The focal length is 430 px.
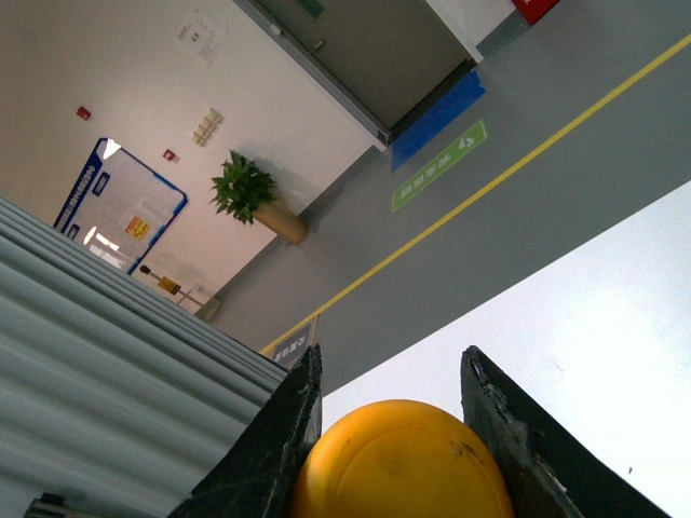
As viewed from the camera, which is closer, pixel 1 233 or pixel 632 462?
pixel 632 462

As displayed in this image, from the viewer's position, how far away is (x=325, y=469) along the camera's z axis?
0.068 m

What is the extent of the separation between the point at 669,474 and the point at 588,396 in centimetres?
7.9

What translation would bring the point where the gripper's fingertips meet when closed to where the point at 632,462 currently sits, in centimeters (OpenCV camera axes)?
(19.7, 12.0, 20.6)

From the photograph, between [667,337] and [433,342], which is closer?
[667,337]

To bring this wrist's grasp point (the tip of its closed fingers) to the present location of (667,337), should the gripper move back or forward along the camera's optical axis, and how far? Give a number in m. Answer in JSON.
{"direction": "forward", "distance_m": 0.237}

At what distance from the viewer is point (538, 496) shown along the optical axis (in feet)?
0.202

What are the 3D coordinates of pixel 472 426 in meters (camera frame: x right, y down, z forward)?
(0.025, 0.032, 0.084)

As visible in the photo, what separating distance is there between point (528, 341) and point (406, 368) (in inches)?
6.98

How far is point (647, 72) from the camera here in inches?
67.47

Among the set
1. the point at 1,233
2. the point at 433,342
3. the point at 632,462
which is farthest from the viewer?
the point at 1,233

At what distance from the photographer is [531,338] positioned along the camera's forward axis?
0.439 m

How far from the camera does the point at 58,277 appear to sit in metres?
1.686

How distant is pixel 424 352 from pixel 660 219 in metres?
0.296

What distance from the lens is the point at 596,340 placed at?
1.255 ft

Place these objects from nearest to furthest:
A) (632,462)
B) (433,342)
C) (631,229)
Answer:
(632,462), (631,229), (433,342)

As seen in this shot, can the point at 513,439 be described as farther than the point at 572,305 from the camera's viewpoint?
No

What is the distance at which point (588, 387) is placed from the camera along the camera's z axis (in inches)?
14.26

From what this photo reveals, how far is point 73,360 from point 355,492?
1.857m

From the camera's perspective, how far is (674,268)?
0.366 m

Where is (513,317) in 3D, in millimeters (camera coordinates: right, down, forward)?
(184, 59, 474)

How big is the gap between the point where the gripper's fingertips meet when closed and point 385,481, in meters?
0.036

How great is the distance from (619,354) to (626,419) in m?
0.057

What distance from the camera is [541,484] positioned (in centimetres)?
6.1

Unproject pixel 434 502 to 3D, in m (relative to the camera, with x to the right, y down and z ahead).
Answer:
(0.013, 0.036, 0.065)

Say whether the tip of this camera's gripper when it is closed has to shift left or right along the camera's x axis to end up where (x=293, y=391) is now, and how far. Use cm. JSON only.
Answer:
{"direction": "left", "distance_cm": 1.8}
